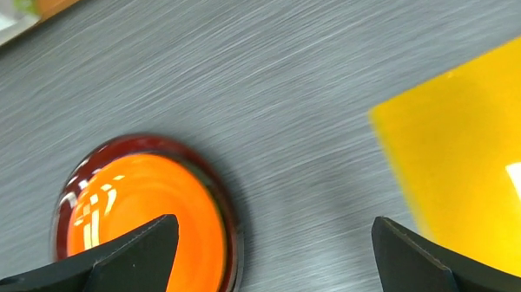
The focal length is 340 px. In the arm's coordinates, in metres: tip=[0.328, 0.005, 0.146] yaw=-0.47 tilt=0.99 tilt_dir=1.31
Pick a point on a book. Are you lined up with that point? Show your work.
Book: pixel (18, 8)
Going straight down, the gripper lands at: (324, 222)
Offset right in the image ≈ -0.274 m
Offset up in the image ≈ 0.196 m
Image right, in the arm's axes = (cos(yaw), sin(yaw)) = (cos(-0.47), sin(-0.47)) = (0.892, -0.453)
Image up, in the arm's axes = (-sin(yaw), cos(yaw)) = (0.453, 0.892)
Move = offset right × image right + offset up × image up = -0.274 × (0.892, -0.453) + 0.196 × (0.453, 0.892) = (-0.156, 0.299) m
Goal = tip + move = (0.328, 0.005) + (-0.156, 0.299) = (0.172, 0.304) m
Distance to move = √((-0.156)² + 0.299²) = 0.337 m
Lined up (within 0.02 m)? 0.337 ≥ 0.02, so no
